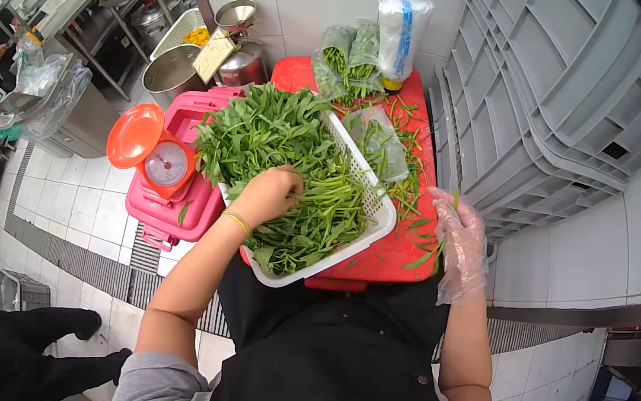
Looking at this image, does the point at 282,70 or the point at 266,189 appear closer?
the point at 266,189

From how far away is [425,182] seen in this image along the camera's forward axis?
65.0 cm

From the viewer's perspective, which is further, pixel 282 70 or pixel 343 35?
pixel 282 70

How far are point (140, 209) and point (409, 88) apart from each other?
87.7 centimetres

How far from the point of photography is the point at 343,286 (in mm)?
658

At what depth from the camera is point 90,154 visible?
1315 millimetres

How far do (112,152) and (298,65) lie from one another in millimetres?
617

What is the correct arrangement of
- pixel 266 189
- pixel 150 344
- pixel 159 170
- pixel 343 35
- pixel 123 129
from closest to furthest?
pixel 150 344 → pixel 266 189 → pixel 123 129 → pixel 159 170 → pixel 343 35

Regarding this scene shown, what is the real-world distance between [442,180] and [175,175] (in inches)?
27.95

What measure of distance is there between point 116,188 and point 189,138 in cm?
99.8

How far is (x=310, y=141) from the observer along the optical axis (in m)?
0.602

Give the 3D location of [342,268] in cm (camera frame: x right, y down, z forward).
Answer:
(5.2, 15.5, 60.0)

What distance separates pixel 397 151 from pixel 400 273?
0.992 ft

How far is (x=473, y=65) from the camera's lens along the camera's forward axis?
49.4 cm

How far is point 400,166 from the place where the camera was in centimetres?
63.2

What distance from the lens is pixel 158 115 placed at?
0.471m

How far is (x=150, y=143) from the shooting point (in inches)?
18.35

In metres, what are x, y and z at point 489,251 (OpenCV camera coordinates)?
(0.653, 0.191, 0.855)

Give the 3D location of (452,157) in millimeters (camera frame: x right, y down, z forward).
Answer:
(347, -111, 631)

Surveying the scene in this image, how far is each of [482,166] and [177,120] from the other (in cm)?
80.5

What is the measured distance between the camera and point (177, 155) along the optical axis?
56.8cm

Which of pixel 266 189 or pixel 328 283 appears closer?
pixel 266 189

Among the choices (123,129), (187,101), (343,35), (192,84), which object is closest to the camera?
(123,129)
